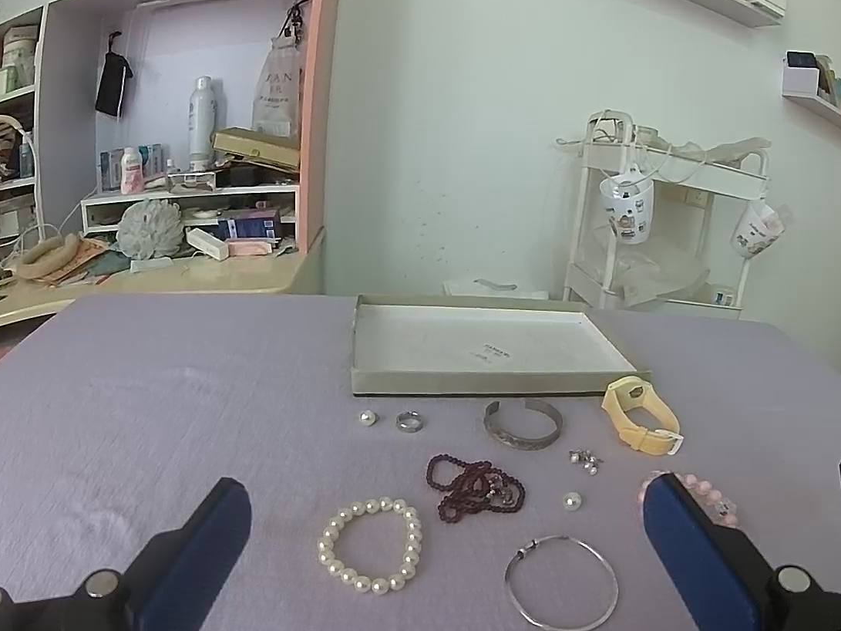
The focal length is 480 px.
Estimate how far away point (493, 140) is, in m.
1.008
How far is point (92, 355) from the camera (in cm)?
41.9
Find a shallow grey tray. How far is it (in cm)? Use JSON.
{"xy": [491, 380], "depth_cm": 42.7}
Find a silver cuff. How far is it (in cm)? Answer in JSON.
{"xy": [522, 424], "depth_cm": 40.4}
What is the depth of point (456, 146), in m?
1.005
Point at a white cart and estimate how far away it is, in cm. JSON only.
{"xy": [668, 218], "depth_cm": 112.9}
